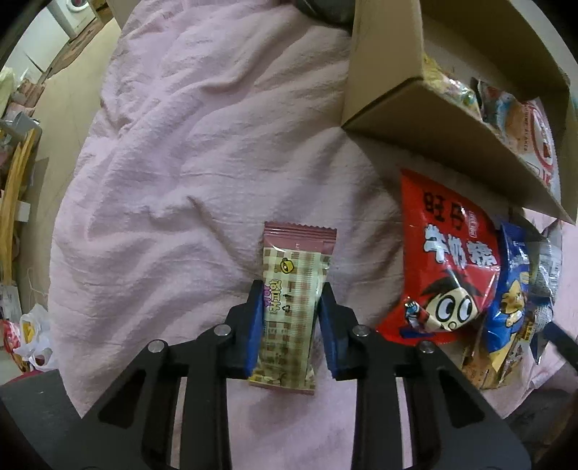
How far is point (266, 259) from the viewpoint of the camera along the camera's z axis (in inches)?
4.42

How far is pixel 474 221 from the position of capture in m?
0.110

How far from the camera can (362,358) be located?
67mm

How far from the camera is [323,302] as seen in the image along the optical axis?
10.0 cm

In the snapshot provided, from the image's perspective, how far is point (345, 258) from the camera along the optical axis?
4.88 inches

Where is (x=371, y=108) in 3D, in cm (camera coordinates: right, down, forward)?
(4.0, -6.0, 9.1)

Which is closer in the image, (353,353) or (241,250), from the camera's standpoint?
(353,353)

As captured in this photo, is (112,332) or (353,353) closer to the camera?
(353,353)

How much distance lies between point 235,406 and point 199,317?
0.060 meters

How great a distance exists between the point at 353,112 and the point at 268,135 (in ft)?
0.174

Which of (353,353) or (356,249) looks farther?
(356,249)

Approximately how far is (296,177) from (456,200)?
10.3 centimetres

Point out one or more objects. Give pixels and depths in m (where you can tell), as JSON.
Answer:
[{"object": "checked pink snack packet", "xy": [294, 289], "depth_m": 0.107}, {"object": "pink cloth", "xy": [188, 173], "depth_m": 0.118}, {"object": "blue packet", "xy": [512, 296]}, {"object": "cardboard box", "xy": [426, 122], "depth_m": 0.081}, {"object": "red candy bag", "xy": [448, 260], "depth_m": 0.093}]

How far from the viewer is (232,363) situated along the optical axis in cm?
6.6

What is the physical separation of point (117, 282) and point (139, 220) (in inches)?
1.54

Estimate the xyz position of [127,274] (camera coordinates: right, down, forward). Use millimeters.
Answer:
(-94, 24, 102)

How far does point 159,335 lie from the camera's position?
0.106 m

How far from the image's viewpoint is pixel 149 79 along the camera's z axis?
12.3 centimetres
